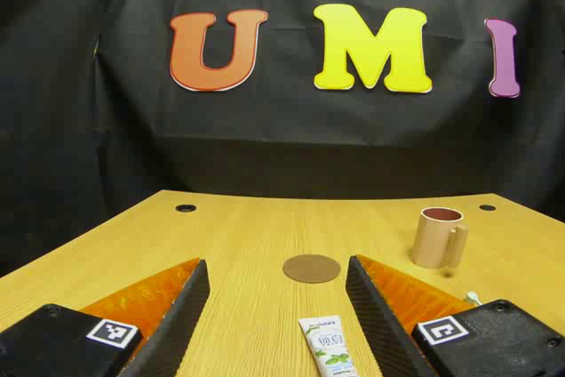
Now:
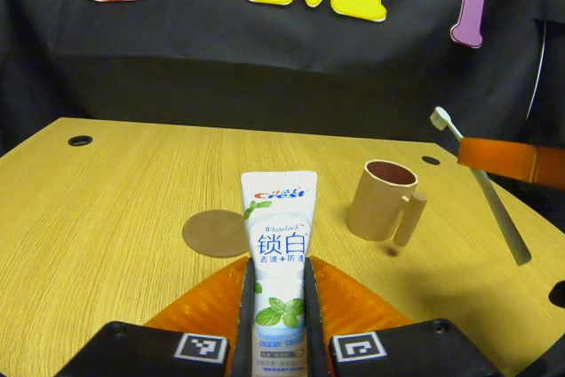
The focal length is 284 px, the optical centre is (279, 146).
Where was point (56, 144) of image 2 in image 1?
[163, 210]
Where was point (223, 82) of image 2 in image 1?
[304, 158]
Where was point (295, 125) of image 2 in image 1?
[368, 191]
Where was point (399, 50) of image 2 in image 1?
[447, 114]
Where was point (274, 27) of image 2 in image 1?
[341, 109]
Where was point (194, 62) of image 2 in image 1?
[279, 143]
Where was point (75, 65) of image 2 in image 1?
[175, 144]
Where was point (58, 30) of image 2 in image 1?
[157, 113]
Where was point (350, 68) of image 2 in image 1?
[409, 137]
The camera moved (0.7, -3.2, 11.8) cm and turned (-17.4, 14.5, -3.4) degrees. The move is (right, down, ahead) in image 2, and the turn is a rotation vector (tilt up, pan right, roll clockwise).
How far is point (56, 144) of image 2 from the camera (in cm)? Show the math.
In image 1: (163, 210)
Lens distortion: too large to triangulate
Estimated depth ≈ 43.7 cm
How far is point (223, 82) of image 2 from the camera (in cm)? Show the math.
In image 1: (304, 158)
Lens distortion: too large to triangulate
Estimated depth ≈ 61.3 cm
